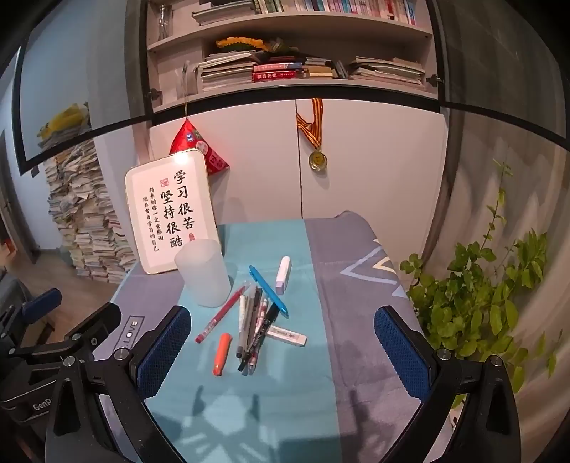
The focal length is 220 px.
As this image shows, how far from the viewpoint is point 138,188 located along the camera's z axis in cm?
38.5

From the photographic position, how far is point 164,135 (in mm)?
606

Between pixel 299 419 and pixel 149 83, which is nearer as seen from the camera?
pixel 299 419

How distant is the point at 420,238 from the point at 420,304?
0.376 metres

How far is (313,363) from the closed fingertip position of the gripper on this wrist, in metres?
0.179

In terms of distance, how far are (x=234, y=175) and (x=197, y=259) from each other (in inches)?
17.01

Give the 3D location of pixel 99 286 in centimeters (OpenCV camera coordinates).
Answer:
(-126.9, 29.8, 110.0)

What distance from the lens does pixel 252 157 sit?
0.657m

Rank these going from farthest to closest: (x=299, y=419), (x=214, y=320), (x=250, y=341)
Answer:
(x=214, y=320)
(x=250, y=341)
(x=299, y=419)

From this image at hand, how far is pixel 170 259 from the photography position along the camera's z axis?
42.2 cm

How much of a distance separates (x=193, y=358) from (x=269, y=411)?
13.3 cm

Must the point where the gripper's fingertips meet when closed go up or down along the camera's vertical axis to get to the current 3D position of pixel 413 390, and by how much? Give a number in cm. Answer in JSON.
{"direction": "down", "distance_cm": 2.1}

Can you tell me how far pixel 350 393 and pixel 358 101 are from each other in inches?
27.66

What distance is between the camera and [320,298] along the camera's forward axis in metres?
0.350

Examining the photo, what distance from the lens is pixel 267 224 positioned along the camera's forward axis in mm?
557

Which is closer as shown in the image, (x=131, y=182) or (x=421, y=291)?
(x=131, y=182)

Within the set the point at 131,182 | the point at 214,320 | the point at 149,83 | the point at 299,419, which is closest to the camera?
the point at 299,419

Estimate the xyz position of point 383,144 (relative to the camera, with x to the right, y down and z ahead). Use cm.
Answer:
(31.9, -31.7, 59.9)

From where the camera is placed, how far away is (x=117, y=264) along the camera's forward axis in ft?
3.367

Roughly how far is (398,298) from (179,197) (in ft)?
1.500

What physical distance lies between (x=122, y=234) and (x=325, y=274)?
1.039 metres

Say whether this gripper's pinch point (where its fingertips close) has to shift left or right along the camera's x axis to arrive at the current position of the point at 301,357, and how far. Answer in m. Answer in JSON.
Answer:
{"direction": "right", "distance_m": 0.024}

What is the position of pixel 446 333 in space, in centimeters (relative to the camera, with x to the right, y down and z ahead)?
(38.5, 21.4, 37.9)

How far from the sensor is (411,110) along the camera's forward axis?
52.0 cm

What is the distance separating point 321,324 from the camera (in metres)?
0.306

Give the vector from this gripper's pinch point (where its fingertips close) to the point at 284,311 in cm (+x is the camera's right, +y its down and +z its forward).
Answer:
(0.1, 6.6, 19.2)

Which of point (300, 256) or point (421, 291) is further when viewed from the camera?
point (421, 291)
